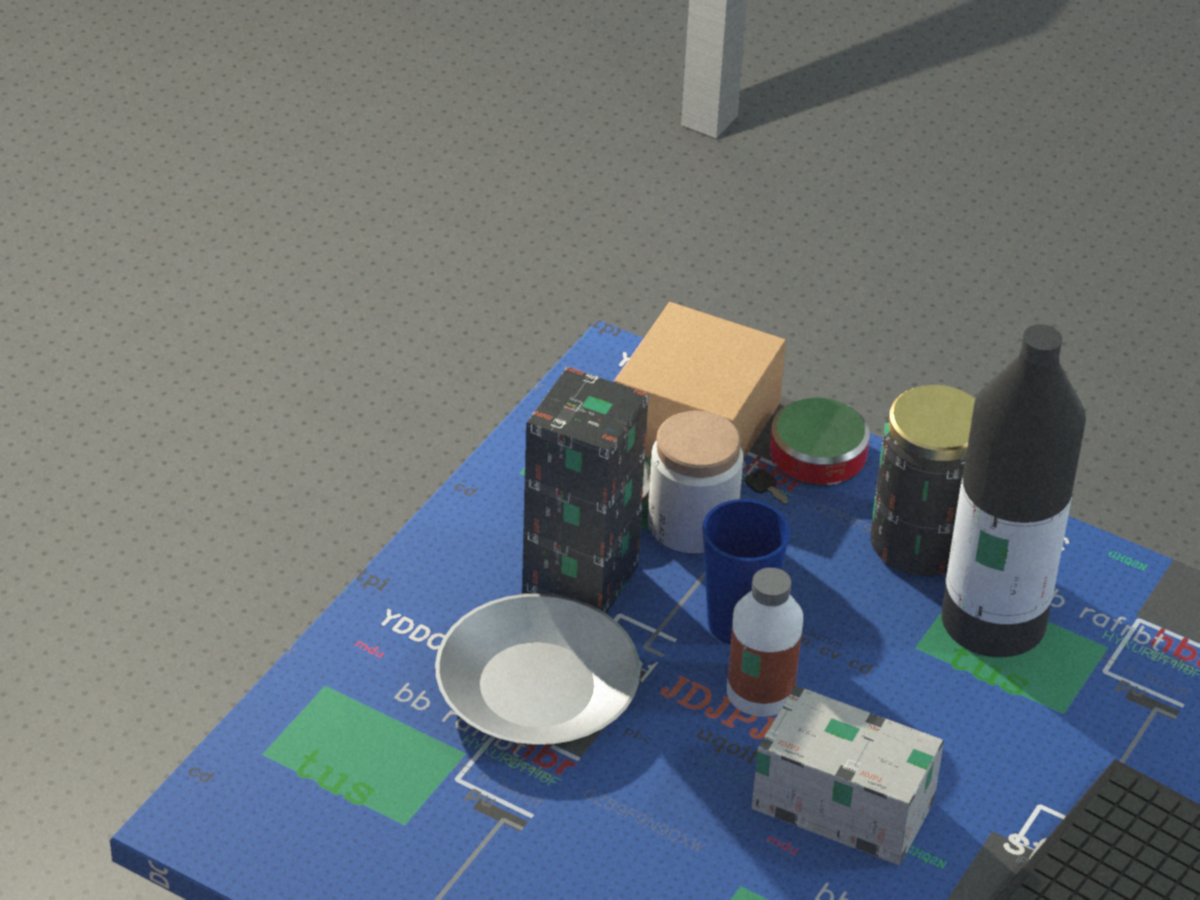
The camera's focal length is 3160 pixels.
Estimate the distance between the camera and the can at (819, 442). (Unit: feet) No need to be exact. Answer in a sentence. Looking through the camera, the can at (819, 442) is about 9 feet away.
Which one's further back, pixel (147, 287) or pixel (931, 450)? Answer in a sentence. Comparing how far pixel (147, 287) and pixel (931, 450) are from the camera, the farther is pixel (147, 287).
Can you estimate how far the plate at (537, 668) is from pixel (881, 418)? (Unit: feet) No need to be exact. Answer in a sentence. Pixel (881, 418) and the plate at (537, 668) sit about 5 feet from each other.
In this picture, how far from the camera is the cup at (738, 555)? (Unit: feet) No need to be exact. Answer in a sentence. The z-distance from the camera to the cup at (738, 555) is 9 feet.
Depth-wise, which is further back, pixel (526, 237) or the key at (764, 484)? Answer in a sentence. Between pixel (526, 237) and the key at (764, 484), the one lying at greater depth is pixel (526, 237).
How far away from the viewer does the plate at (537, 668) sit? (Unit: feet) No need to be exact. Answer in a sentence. The distance from the camera to the plate at (537, 668) is 8 feet.
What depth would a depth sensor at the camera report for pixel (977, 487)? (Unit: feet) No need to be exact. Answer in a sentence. Looking through the camera, pixel (977, 487) is about 8 feet away.
